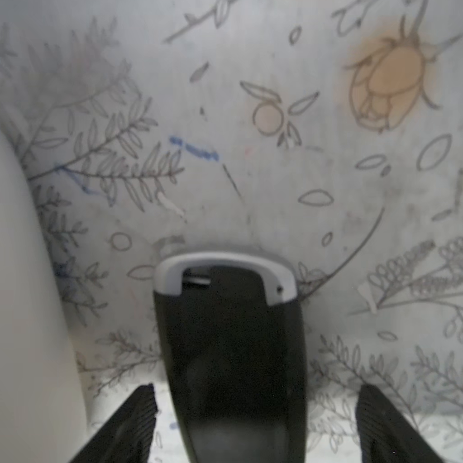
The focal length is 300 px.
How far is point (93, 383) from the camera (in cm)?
10.8
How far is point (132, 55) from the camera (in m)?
0.078
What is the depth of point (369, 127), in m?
0.077
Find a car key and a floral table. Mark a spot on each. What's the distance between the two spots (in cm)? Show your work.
Car key: pixel (229, 369), depth ≈ 8.2 cm
Floral table: pixel (436, 192), depth ≈ 7.9 cm
Offset in the image plane ≈ 7.0 cm
Depth offset = 8.2 − 7.9 = 0.3 cm
Distance = √(offset in the image plane² + depth offset²) = √(7.0² + 0.3²) = 7.0 cm
